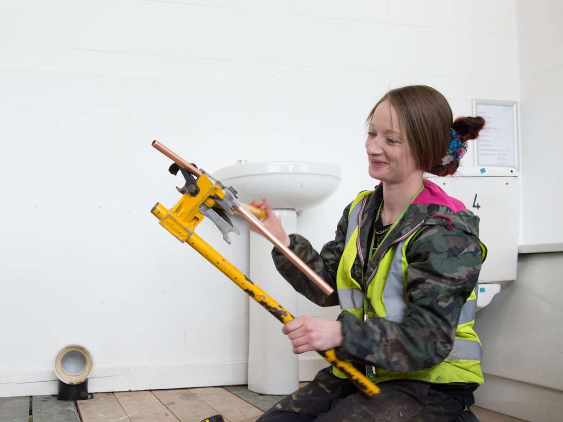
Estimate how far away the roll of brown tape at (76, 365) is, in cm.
233.0
